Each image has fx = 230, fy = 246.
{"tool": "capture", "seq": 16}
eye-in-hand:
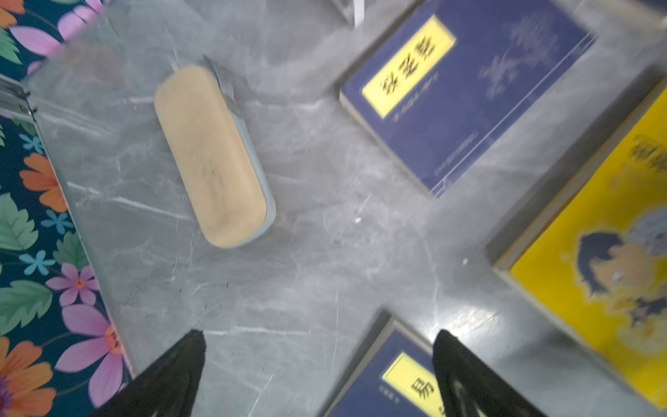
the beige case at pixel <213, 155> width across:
2.9 in
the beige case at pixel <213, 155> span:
6.9 in
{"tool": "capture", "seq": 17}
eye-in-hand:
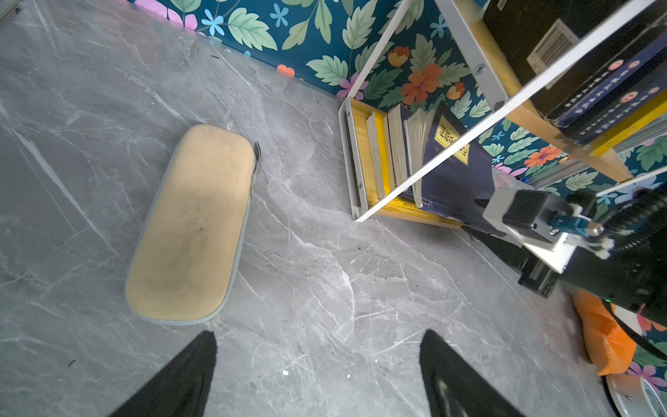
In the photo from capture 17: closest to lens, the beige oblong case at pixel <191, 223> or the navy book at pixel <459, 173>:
the beige oblong case
